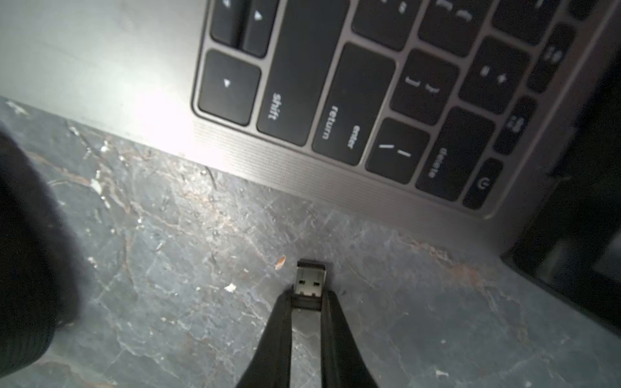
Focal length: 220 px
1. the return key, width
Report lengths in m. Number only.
0.017
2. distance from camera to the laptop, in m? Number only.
0.070
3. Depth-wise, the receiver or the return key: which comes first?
return key
